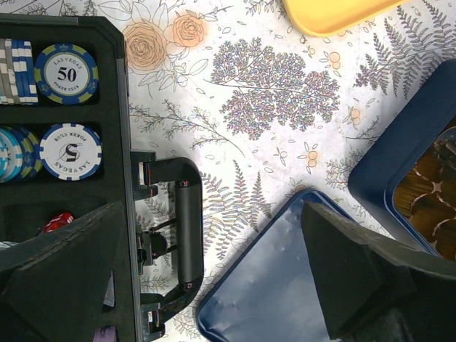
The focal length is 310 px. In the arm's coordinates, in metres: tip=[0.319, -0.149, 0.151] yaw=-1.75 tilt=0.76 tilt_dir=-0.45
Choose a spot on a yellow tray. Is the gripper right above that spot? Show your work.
Yellow tray: pixel (322, 13)
Where the gripper would land: (182, 174)
Gap right in the picture ≈ 0.134 m
Gap up in the picture ≈ 0.142 m
Picture right, in the arm's axes = (cos(yaw), sin(yaw)) = (cos(-1.75), sin(-1.75)) = (-0.178, -0.984)
Picture up, in the arm's axes = (-sin(yaw), cos(yaw)) = (0.984, -0.178)
Move = gap right × picture right + gap up × picture up = 0.134 × (-0.178, -0.984) + 0.142 × (0.984, -0.178) = (0.116, -0.157) m
Goal = tip + move = (0.319, -0.149) + (0.116, -0.157) = (0.435, -0.306) m
Distance to move = √(0.116² + (-0.157)²) = 0.195 m
Lined up (within 0.02 m)? 0.195 ≥ 0.02, so no
